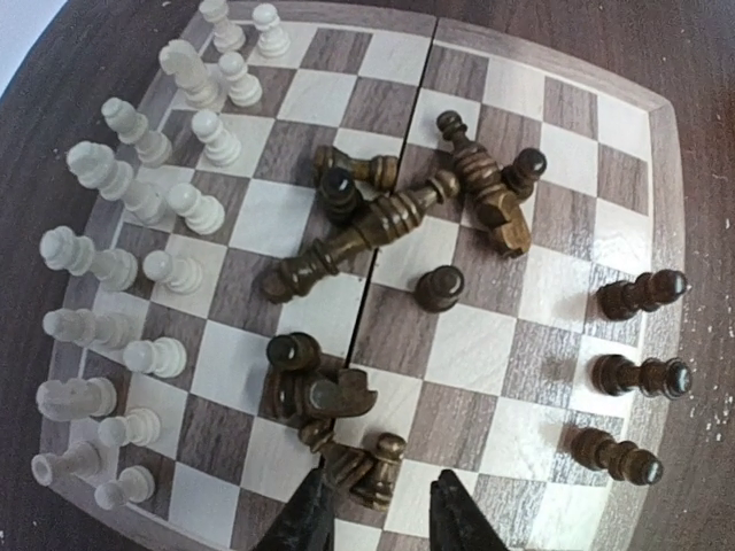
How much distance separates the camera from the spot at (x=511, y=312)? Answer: 14.2cm.
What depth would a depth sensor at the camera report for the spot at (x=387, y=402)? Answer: 13.7cm.
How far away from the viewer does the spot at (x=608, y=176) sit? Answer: 15.2cm.
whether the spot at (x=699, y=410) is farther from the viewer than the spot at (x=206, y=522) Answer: Yes.
